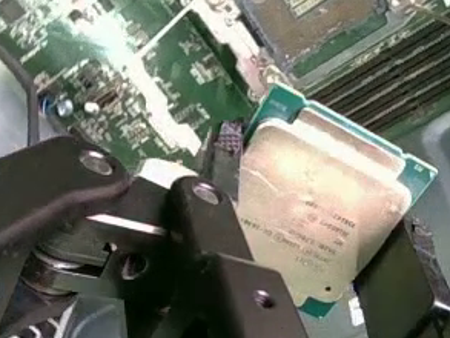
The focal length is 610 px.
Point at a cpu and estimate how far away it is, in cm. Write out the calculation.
Pixel: (323, 208)
Edges: (240, 163), (380, 246)
Size in the image = sqrt((380 - 240)^2 + (246 - 163)^2) = 163 px
Real size: about 4.1 cm
Depth = focal length * real size / size in the image = 610 * 4.1 / 163 = 15.3 cm
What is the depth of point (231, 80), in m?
0.310
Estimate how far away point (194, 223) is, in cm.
10.3
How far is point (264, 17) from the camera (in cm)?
28.9
